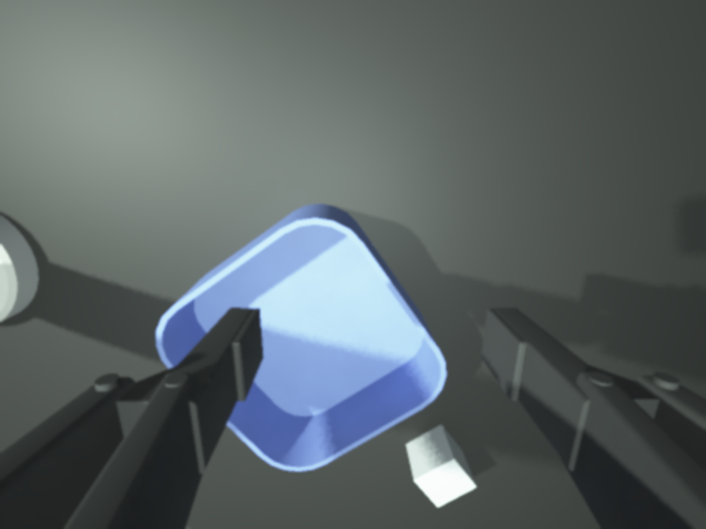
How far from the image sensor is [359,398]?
0.900 feet

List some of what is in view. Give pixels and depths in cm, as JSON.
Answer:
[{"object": "bin", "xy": [315, 339], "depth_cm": 26.6}, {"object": "cube", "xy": [439, 466], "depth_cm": 27.0}]

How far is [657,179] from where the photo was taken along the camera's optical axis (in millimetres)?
240

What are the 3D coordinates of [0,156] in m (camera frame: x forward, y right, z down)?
(0.220, -0.222, -0.068)

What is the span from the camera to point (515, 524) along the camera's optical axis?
34.4 centimetres

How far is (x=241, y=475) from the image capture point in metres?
0.311

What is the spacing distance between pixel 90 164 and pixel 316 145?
5.71 inches

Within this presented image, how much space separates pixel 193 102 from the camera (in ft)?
0.703

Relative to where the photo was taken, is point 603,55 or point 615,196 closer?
point 603,55

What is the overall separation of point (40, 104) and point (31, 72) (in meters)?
0.017

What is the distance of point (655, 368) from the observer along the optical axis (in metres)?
0.291

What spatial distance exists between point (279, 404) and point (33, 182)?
0.229 meters

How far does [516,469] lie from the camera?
321 mm

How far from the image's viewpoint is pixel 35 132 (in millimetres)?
216

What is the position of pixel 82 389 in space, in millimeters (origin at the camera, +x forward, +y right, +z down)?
(276, -214, 99)

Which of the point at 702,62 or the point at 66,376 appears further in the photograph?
the point at 66,376

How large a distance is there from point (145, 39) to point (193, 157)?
0.068m

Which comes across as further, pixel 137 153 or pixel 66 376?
pixel 66 376
